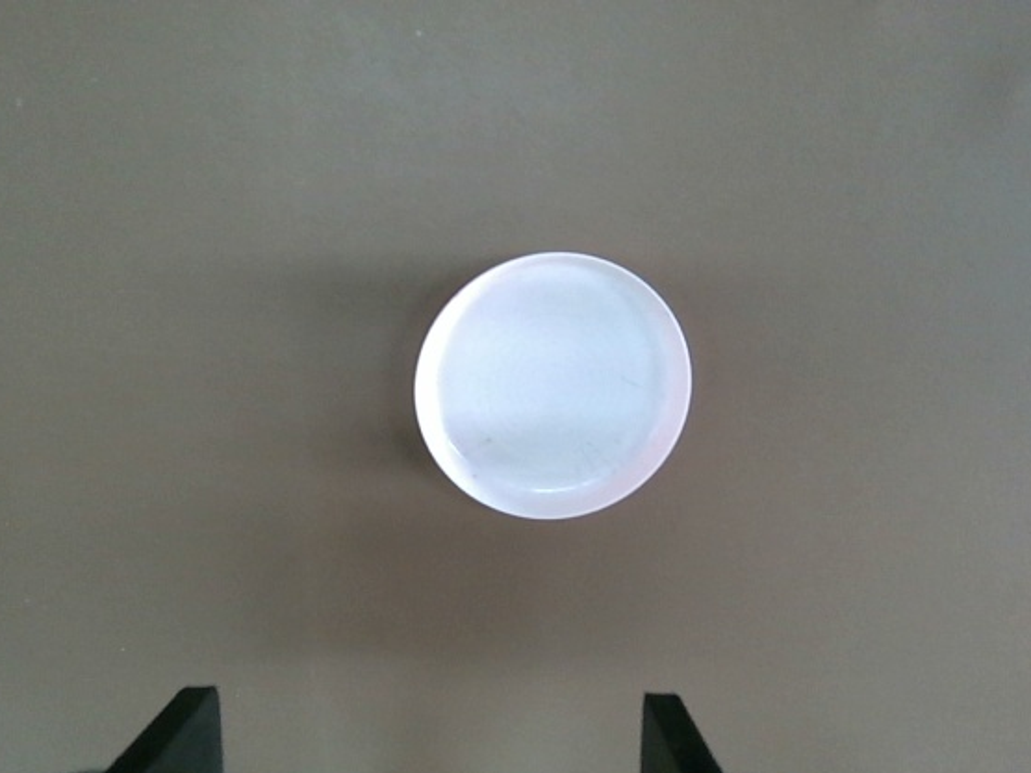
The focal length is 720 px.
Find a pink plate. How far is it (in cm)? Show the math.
Location: (553, 386)
Edge pixels: (454, 484), (651, 287)
Size in pixels = √((651 - 454)² + (484 - 287)²) = 279 px
True size ≈ 18.5 cm
Distance = focal length × true size / size in pixels = 720 × 18.5 / 279 = 47.7 cm
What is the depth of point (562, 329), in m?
0.48
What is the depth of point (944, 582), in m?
0.56
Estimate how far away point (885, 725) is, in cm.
60.4
